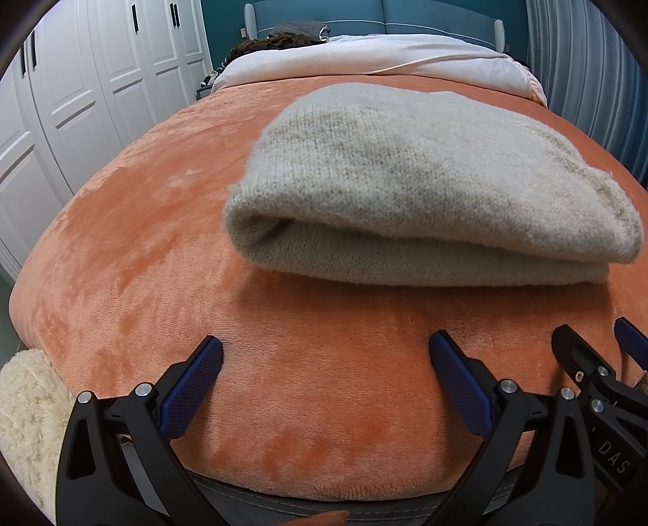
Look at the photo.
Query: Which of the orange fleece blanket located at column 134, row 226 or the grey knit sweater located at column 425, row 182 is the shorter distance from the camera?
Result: grey knit sweater
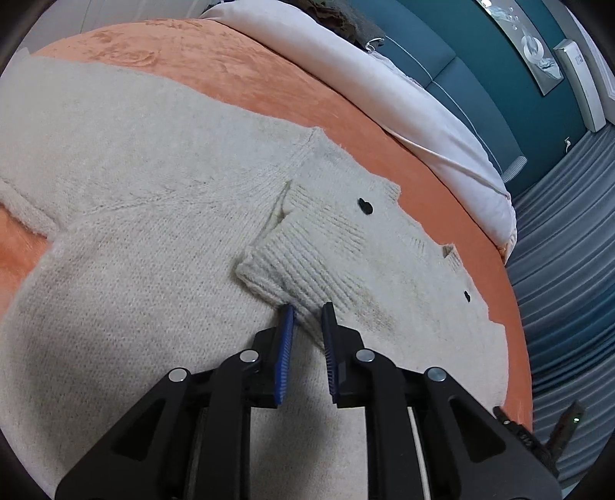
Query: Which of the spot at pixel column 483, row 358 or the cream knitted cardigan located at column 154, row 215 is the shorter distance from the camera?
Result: cream knitted cardigan located at column 154, row 215
